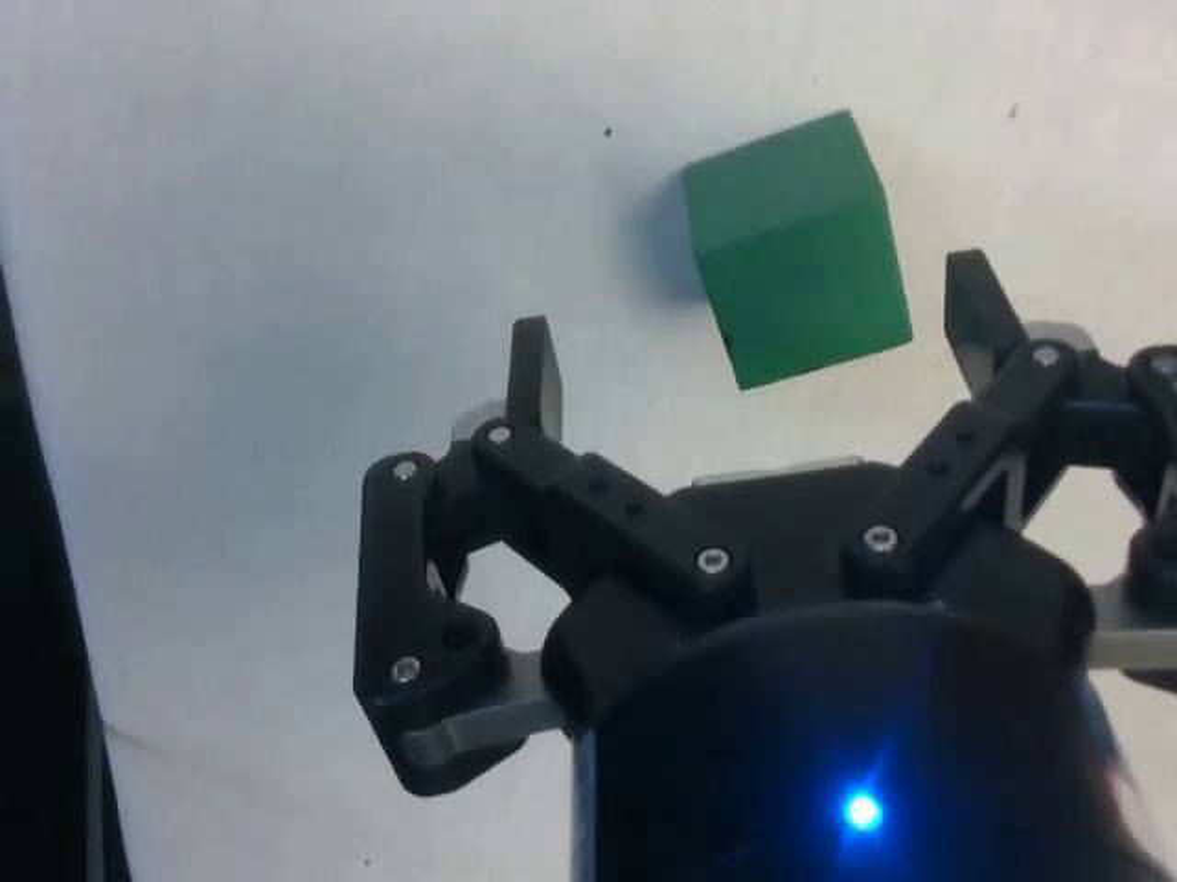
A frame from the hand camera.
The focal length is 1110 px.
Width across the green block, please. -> 49 millimetres
